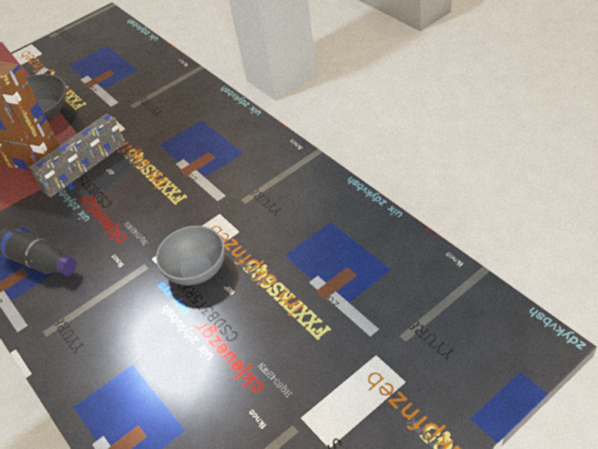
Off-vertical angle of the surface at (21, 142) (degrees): 0
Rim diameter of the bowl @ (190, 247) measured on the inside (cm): 10
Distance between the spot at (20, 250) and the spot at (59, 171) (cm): 19
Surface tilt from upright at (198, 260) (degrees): 89
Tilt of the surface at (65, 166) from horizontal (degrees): 90
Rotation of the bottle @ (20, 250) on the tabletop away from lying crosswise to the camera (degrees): 29
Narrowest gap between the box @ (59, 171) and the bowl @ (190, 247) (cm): 29
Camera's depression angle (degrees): 48
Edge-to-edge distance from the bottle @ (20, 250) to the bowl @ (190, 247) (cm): 14
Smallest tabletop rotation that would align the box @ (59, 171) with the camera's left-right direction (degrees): 48
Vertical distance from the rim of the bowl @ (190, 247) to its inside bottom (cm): 4
